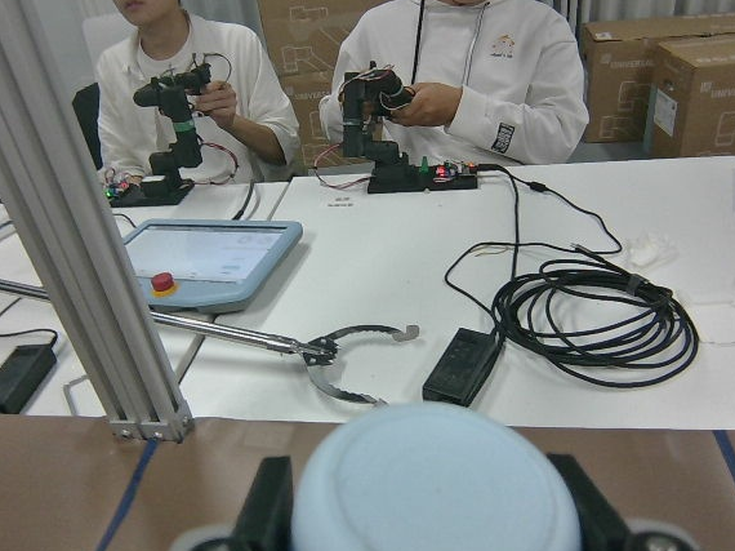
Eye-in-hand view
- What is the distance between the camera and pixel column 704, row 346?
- approximately 0.665m
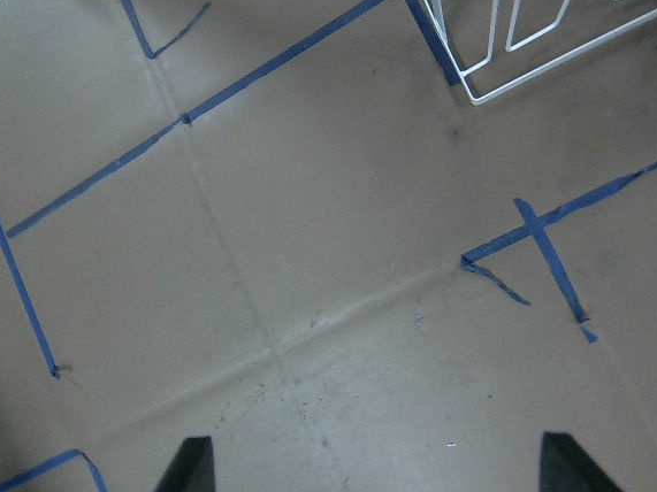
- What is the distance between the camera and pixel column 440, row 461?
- approximately 0.446m
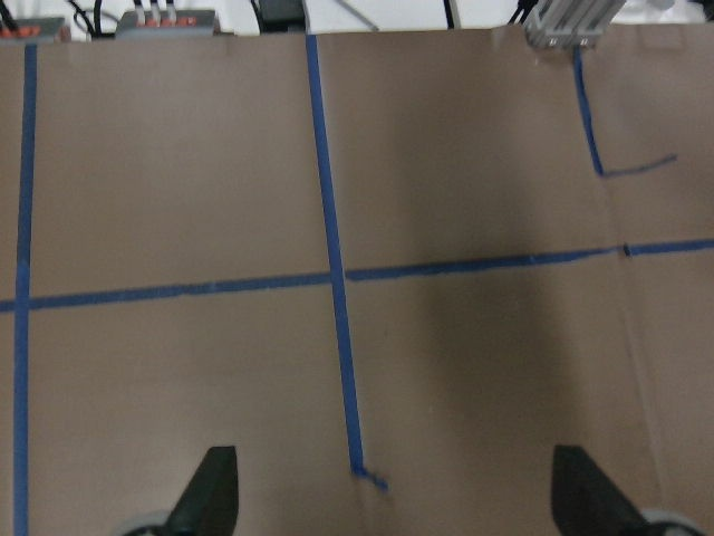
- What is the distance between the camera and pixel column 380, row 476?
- approximately 0.388m
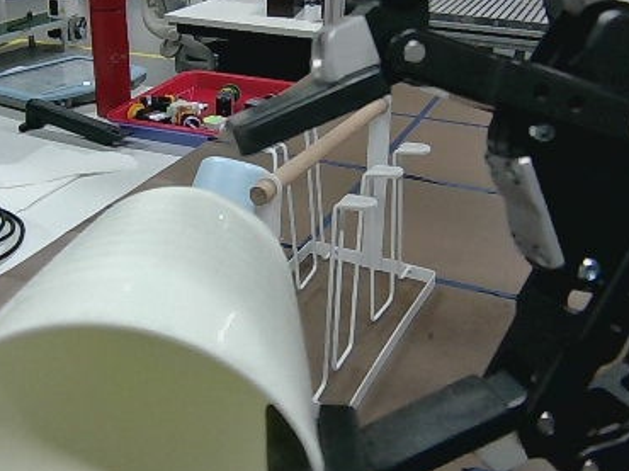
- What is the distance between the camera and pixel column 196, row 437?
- approximately 0.186m
